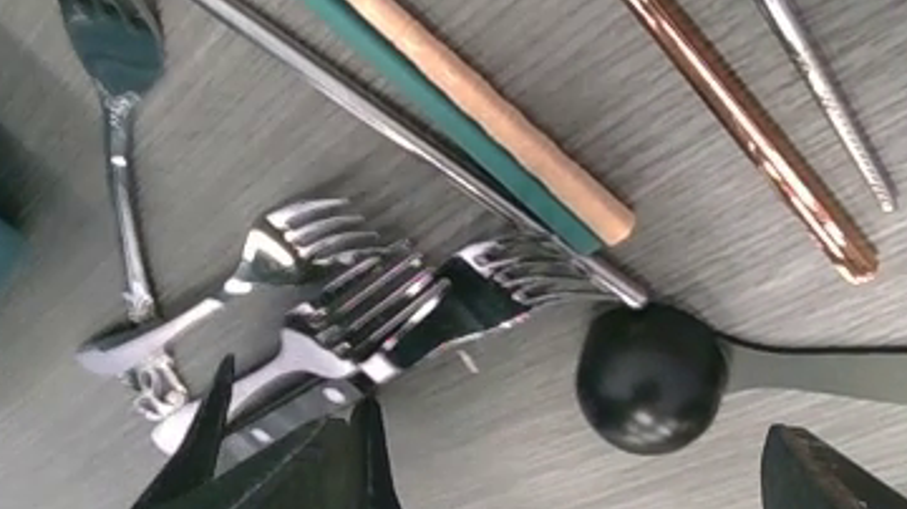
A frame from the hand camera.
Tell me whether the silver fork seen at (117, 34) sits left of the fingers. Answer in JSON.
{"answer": true}

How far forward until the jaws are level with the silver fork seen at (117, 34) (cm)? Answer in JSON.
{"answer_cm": 11.7}

